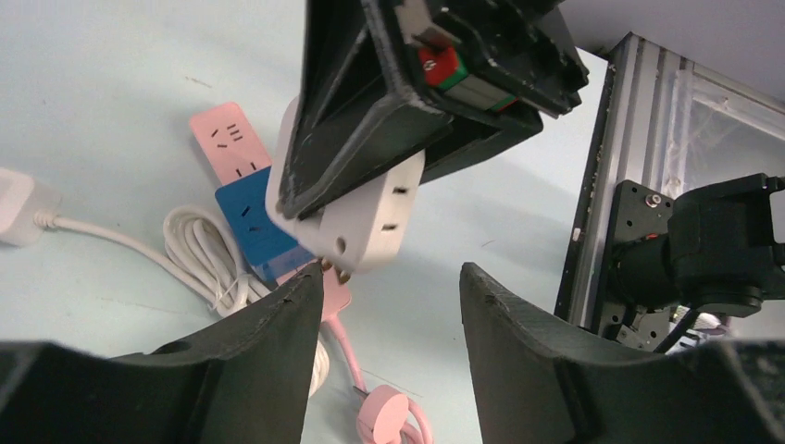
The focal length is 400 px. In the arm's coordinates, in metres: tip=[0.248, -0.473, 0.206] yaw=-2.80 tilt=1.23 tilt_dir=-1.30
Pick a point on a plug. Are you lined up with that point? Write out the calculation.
Plug: pixel (28, 198)
Where the gripper would land, going straight down: (391, 273)
Gap right in the image ≈ -0.241 m
Gap up in the image ≈ 0.084 m
Image right, in the arm's axes = (cos(yaw), sin(yaw)) = (cos(-2.80), sin(-2.80)) = (-0.942, -0.335)
Image up, in the arm's axes = (-sin(yaw), cos(yaw)) = (0.335, -0.942)
Move = gap right · image right + gap up · image up = -0.241 · (-0.942, -0.335) + 0.084 · (0.335, -0.942) = (0.255, 0.002) m
Target = tip + move = (0.248, -0.473) + (0.255, 0.002) = (0.503, -0.471) m
Distance to move = √(0.255² + 0.002²) = 0.255 m
Lined up (within 0.02 m)? 0.255 ≥ 0.02, so no
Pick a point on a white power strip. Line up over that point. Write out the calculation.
White power strip: pixel (350, 235)
Where the gripper would land, going straight down: (391, 273)
Gap right in the image ≈ -0.017 m
Gap up in the image ≈ 0.008 m
Image right, in the arm's axes = (cos(yaw), sin(yaw)) = (cos(-2.80), sin(-2.80)) = (-0.942, -0.335)
Image up, in the arm's axes = (-sin(yaw), cos(yaw)) = (0.335, -0.942)
Move = gap right · image right + gap up · image up = -0.017 · (-0.942, -0.335) + 0.008 · (0.335, -0.942) = (0.019, -0.002) m
Target = tip + move = (0.248, -0.473) + (0.019, -0.002) = (0.267, -0.475) m
Distance to move = √(0.019² + (-0.002)²) = 0.019 m
Lined up to begin with (within 0.02 m)? 0.019 < 0.02, so yes
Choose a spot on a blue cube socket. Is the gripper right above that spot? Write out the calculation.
Blue cube socket: pixel (270, 249)
Where the gripper would land, going straight down: (391, 273)
Gap right in the image ≈ -0.059 m
Gap up in the image ≈ 0.038 m
Image right, in the arm's axes = (cos(yaw), sin(yaw)) = (cos(-2.80), sin(-2.80)) = (-0.942, -0.335)
Image up, in the arm's axes = (-sin(yaw), cos(yaw)) = (0.335, -0.942)
Move = gap right · image right + gap up · image up = -0.059 · (-0.942, -0.335) + 0.038 · (0.335, -0.942) = (0.068, -0.016) m
Target = tip + move = (0.248, -0.473) + (0.068, -0.016) = (0.316, -0.489) m
Distance to move = √(0.068² + (-0.016)²) = 0.070 m
Lined up (within 0.02 m)? 0.070 ≥ 0.02, so no
